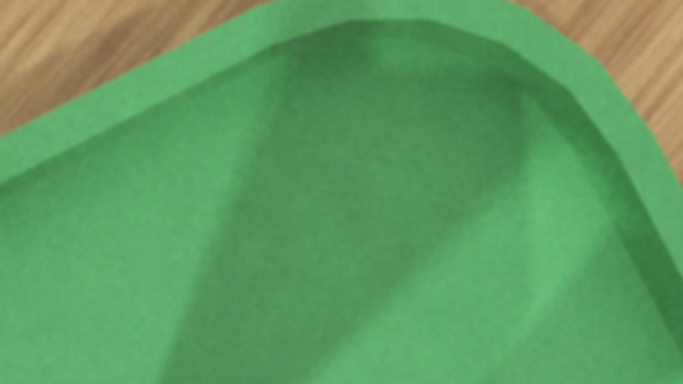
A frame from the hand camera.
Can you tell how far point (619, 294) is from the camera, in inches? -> 4.7 inches
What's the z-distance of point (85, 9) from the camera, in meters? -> 0.114 meters
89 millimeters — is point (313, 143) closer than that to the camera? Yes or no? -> no
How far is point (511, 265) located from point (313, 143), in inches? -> 1.2 inches
